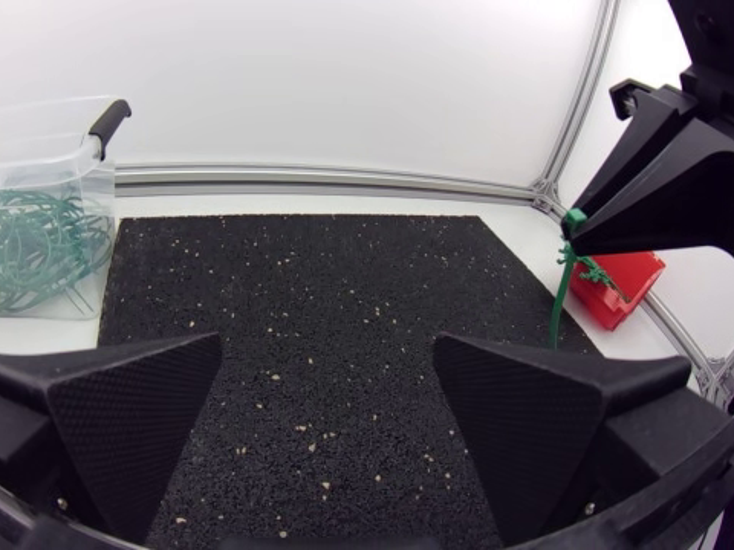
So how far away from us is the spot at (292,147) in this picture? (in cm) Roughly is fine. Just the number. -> 53
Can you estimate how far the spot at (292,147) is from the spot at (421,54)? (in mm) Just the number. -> 279
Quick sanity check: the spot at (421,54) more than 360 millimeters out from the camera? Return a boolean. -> true
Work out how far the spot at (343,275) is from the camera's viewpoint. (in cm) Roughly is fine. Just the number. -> 40
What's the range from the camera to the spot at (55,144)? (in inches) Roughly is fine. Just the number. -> 10
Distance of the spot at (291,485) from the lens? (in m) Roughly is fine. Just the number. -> 0.21
